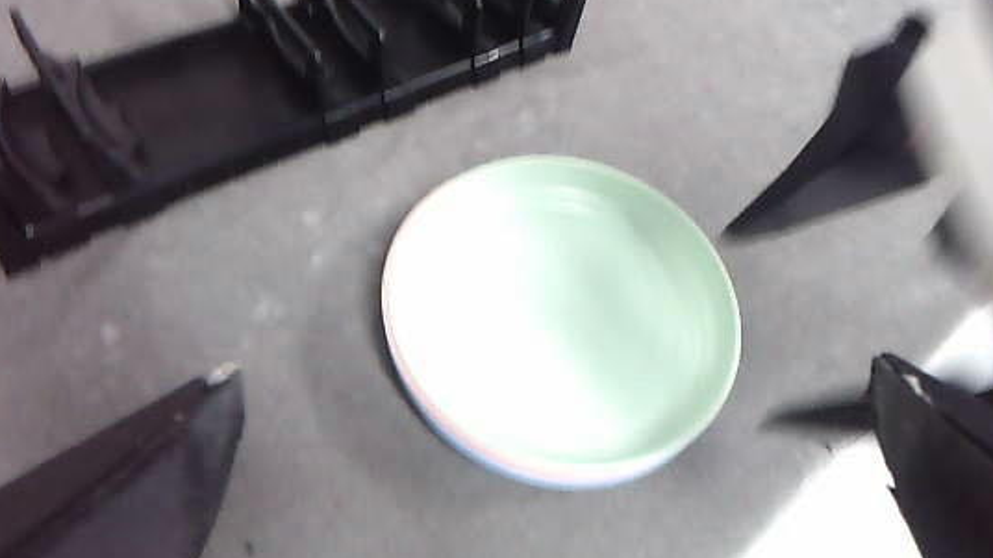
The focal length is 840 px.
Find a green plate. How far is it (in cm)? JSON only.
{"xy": [560, 310], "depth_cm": 51.3}
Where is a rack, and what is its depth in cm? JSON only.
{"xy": [286, 71], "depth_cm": 57.4}
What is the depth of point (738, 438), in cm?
49.1
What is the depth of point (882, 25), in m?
0.788
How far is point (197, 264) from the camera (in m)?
0.481
